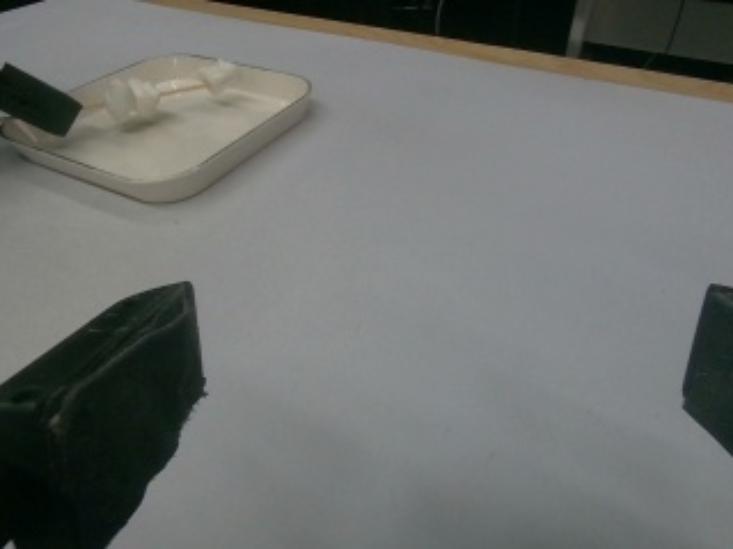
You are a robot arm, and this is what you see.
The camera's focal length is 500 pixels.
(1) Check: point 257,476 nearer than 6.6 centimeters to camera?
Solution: No.
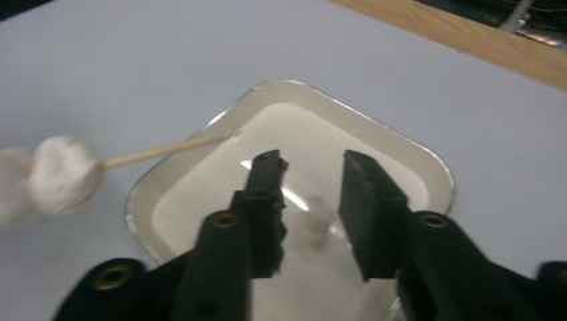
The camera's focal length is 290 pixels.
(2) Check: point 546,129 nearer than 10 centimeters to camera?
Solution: No.
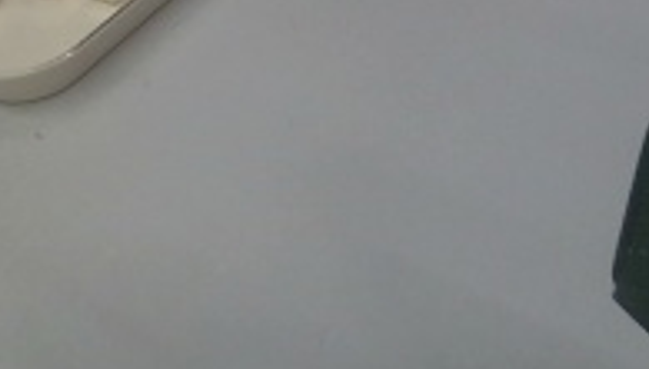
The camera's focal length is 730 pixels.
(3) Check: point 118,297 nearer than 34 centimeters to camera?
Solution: Yes.
